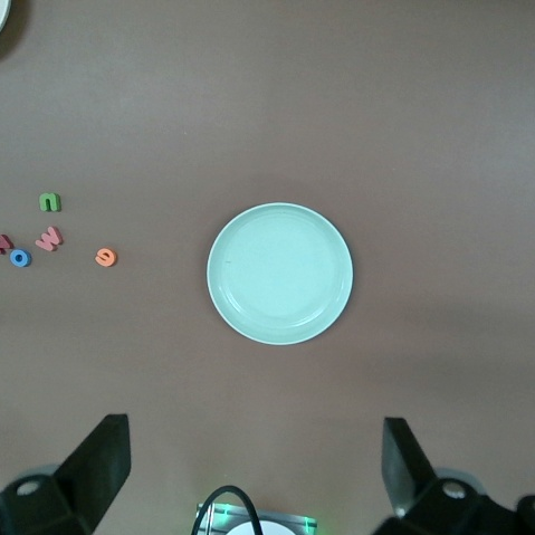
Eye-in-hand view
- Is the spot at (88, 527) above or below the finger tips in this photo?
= below
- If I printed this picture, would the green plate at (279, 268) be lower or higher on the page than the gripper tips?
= higher
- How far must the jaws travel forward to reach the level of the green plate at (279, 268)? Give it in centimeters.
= 44.9
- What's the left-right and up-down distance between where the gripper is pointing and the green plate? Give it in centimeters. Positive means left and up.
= [-0.2, +1.0]
